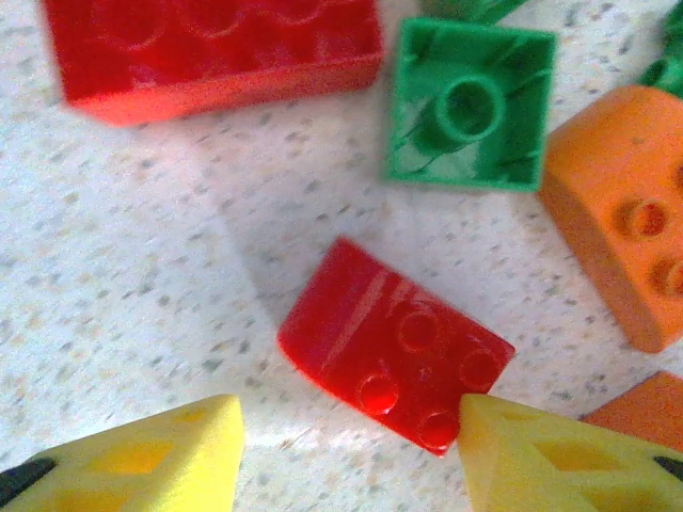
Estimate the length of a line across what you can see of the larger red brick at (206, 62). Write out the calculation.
Real size ≈ 6.3 cm
Opposite edges: (57, 62), (381, 62)
Size in the image = 381 - 57 = 324 px
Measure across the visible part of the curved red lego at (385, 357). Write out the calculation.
Real size ≈ 3.1 cm
Opposite edges: (353, 408), (428, 292)
Size in the image = √((428 - 353)² + (408 - 292)²) = 138 px
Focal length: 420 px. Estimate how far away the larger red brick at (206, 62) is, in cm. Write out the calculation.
Depth = focal length · real size / size in the image = 420 · 6.3 / 324 = 8.2 cm
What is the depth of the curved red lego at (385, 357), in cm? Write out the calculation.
Depth = focal length · real size / size in the image = 420 · 3.1 / 138 = 9.4 cm
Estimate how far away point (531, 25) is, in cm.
10.4
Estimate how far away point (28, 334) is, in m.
0.109
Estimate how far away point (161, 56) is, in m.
0.083
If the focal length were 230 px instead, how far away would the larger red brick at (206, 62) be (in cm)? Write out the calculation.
Depth = focal length · real size / size in the image = 230 · 6.3 / 324 = 4.5 cm
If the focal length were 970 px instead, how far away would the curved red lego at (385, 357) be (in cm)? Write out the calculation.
Depth = focal length · real size / size in the image = 970 · 3.1 / 138 = 21.8 cm
